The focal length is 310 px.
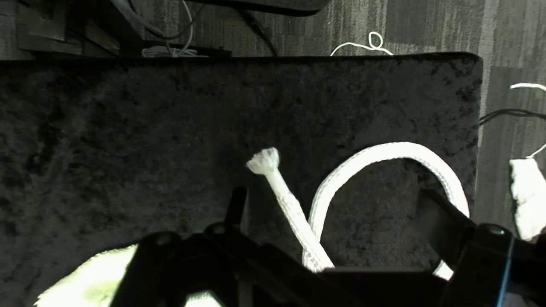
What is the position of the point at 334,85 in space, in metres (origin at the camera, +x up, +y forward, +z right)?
(0.056, 0.252, 0.049)

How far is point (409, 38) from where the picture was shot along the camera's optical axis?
122.4cm

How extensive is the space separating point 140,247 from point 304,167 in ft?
0.56

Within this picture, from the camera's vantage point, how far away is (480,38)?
1291mm

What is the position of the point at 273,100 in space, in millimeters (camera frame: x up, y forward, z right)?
(43, 245, 0)

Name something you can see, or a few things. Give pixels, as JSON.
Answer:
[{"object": "white rope", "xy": [296, 215]}]

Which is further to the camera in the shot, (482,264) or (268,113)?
(268,113)

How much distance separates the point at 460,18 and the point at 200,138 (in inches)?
55.17

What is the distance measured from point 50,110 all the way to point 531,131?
70.76 inches

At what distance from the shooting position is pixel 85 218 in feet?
0.76

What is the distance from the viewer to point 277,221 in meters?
0.26

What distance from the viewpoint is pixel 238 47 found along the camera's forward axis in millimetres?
1083

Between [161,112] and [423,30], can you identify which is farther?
[423,30]

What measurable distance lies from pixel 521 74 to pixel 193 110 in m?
1.63

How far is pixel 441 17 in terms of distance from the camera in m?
1.24

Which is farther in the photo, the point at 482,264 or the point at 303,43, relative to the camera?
the point at 303,43

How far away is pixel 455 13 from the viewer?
1244 mm

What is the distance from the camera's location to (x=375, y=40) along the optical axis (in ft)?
3.93
